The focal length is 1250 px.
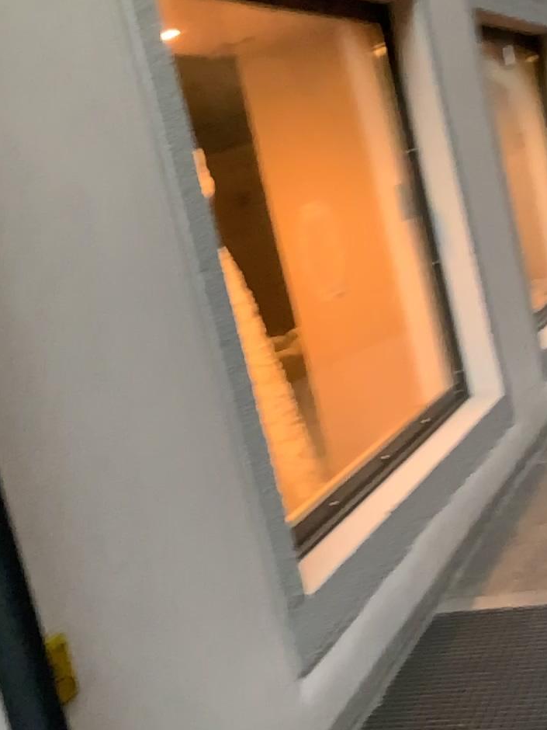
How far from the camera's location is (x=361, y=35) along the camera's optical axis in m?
4.52

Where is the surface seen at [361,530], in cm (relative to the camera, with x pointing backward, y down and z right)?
(-359, 48, 25)

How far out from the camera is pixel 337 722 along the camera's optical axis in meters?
3.10

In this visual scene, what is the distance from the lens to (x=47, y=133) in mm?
2362

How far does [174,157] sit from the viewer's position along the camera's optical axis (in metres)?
2.78

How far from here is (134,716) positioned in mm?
2273

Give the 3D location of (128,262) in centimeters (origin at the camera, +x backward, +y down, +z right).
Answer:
(-254, -21, -29)

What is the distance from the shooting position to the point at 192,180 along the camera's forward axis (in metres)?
2.86

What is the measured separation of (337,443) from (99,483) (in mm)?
1523

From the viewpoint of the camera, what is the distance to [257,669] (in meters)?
2.77

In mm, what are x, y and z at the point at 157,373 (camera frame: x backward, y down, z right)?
(-2569, 17, -237)

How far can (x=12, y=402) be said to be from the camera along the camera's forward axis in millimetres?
2148

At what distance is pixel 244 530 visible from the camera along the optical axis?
282cm
